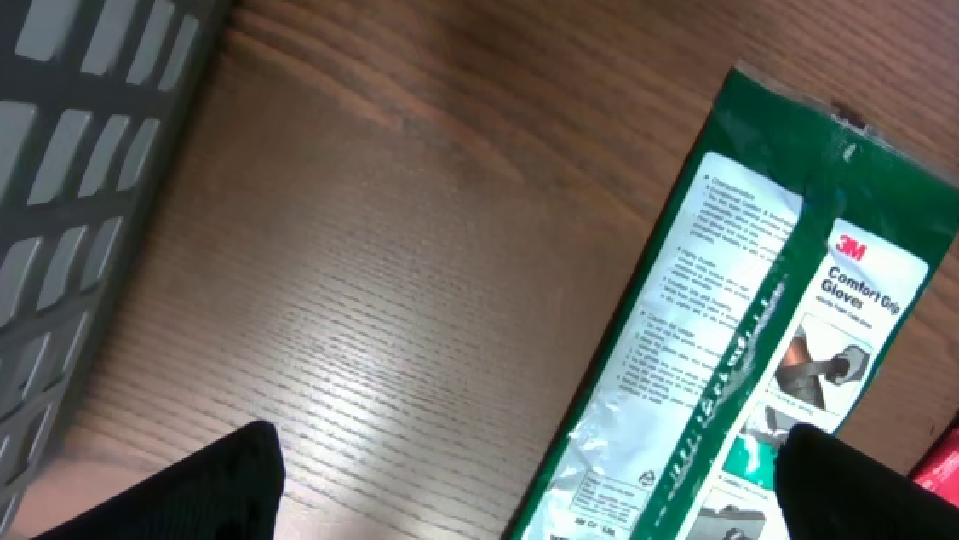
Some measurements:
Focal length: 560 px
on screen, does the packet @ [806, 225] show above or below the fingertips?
In the photo, the packet @ [806, 225] is above the fingertips.

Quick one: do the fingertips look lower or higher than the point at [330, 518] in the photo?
In the photo, the fingertips appear higher than the point at [330, 518].

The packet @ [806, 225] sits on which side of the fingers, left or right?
That's right.

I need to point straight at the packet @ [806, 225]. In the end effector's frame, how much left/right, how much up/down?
It's 13.0 cm to the right and 2.6 cm down.

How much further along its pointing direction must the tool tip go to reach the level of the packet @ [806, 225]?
Around 16.5 cm to go.

